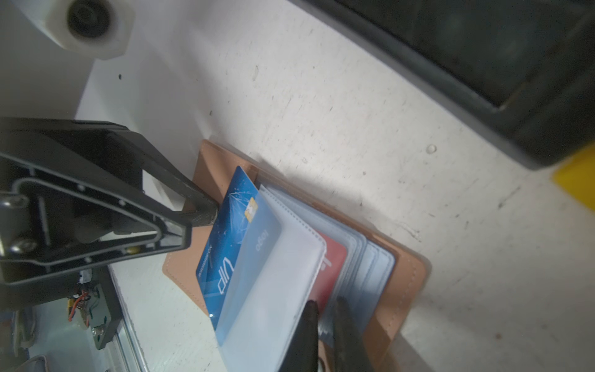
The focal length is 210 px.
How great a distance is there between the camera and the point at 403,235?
0.288ft

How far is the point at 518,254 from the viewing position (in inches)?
2.77

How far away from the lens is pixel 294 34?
0.11 m

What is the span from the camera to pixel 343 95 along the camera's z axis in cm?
10.0

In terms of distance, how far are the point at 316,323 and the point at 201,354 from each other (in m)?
0.13

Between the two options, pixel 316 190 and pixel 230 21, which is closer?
pixel 316 190

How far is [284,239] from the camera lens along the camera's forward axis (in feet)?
0.33

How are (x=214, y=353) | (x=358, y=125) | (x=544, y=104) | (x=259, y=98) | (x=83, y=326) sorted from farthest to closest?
(x=83, y=326), (x=214, y=353), (x=259, y=98), (x=358, y=125), (x=544, y=104)

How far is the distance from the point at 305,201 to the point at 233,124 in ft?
0.24

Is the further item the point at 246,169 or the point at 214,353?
the point at 214,353

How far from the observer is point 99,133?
12.2 centimetres

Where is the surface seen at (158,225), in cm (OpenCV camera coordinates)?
(-7.8, 1.6, 10.8)

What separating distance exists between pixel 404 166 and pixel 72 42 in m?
0.16

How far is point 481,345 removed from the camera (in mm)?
75

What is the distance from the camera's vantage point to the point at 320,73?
0.11m

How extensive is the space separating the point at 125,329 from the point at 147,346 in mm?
50

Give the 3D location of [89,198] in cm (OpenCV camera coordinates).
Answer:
(-10.2, 0.2, 9.7)

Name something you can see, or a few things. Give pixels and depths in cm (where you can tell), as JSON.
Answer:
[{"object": "top clear sleeve", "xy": [277, 290]}, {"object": "red card", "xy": [334, 257], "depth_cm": 9.1}, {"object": "blue VIP card", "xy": [226, 245], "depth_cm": 11.8}]
